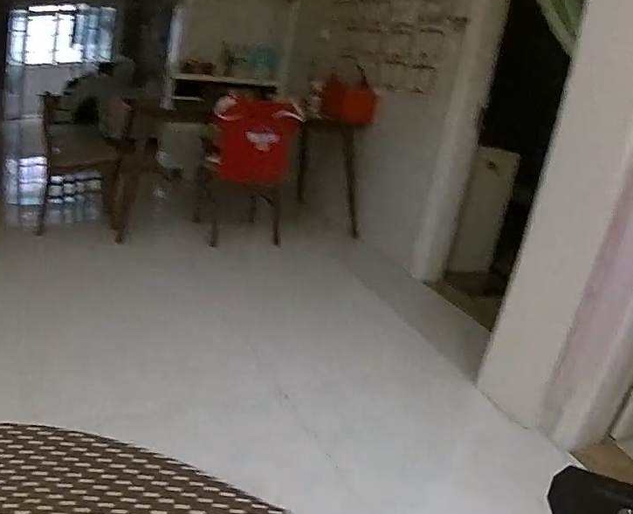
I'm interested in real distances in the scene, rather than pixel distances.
Determine the distance from the spot at (115, 496) to the spot at (574, 159). 1.66 m
Determine the distance from the spot at (207, 335) to the spot at (225, 199). 1.91 m
Determine the distance from the spot at (402, 89) to the spot at (230, 217). 1.35 m
What's the range from the camera to the spot at (402, 89)? 3.06 m
Estimate depth: the spot at (225, 199). 3.77 m
Camera-to-spot at (328, 306) range? 2.42 m
